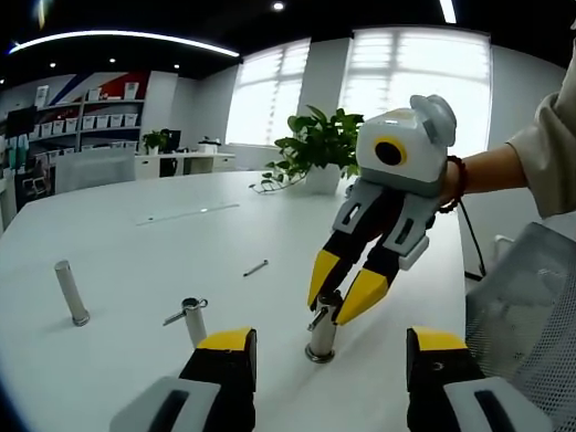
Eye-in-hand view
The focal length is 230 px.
Relative to the camera, the spot at (229, 118) sits at a depth of 4.09 metres.
When the spot at (379, 61) and the spot at (362, 309) are compared by camera distance, the farther is the spot at (379, 61).
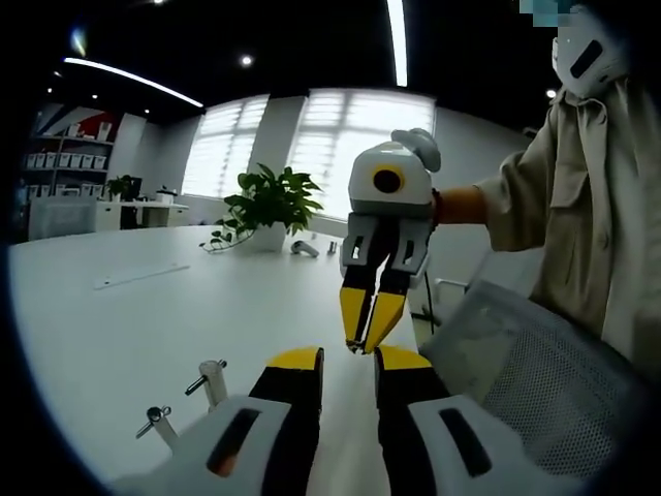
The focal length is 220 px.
Relative to the camera, the spot at (284, 297) sits at a depth of 0.46 metres.
When the spot at (353, 126) and the spot at (486, 270) are compared by camera distance, the farther is the spot at (353, 126).
